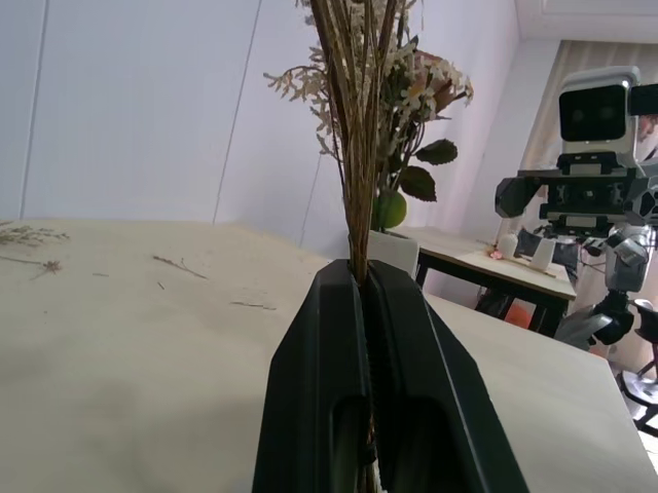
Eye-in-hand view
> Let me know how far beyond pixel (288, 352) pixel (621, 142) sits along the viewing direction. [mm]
Depth difference is 173 mm.
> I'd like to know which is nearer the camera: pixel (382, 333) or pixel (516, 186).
Pixel (382, 333), by the look of it.
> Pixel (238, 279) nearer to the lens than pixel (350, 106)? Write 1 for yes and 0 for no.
0
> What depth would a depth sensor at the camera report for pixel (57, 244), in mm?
Depth: 498 mm.
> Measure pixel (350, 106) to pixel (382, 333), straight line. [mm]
About 54 mm, straight-line.
